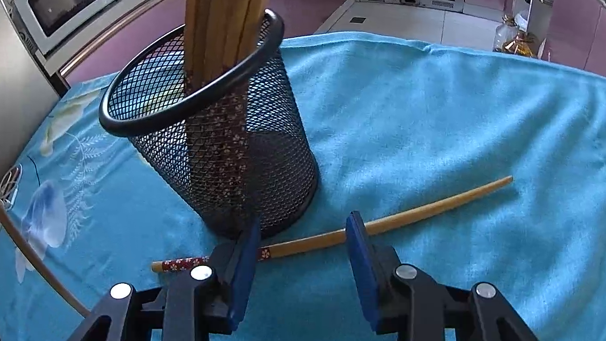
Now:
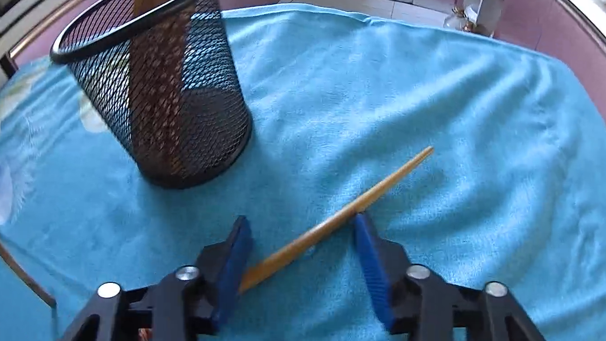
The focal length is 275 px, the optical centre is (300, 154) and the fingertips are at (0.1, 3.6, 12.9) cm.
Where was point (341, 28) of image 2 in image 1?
[402, 59]
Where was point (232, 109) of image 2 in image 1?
[297, 158]
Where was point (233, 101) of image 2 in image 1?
[297, 148]
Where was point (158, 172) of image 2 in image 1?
[225, 227]
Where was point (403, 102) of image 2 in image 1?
[468, 145]
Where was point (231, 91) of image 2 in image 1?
[295, 137]
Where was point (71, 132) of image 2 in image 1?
[129, 161]
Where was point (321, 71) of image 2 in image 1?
[384, 110]
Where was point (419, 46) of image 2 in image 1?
[480, 78]
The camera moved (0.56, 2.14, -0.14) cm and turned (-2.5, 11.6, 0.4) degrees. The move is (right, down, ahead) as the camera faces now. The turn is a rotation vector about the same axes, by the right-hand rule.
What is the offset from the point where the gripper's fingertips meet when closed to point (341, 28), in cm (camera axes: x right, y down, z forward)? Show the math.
Same point in image 1: (402, 59)
Lens distortion: too large to triangulate
Depth by eye ≈ 23.1 cm
Right of the camera ≈ 3.8 cm
Down from the camera ≈ -11.5 cm
Offset = (right, down, depth) − fingertips = (3.8, -11.5, 23.1) − (0.1, 3.6, 12.9) = (3.7, -15.1, 10.2) cm
Between the fingers? no
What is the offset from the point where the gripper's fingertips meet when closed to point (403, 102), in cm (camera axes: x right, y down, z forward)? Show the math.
Same point in image 1: (468, 145)
Lens distortion: too large to triangulate
Depth by eye ≈ 17.2 cm
Right of the camera ≈ 6.9 cm
Down from the camera ≈ -3.5 cm
Offset = (right, down, depth) − fingertips = (6.9, -3.5, 17.2) − (0.1, 3.6, 12.9) = (6.8, -7.1, 4.3) cm
Between the fingers? no
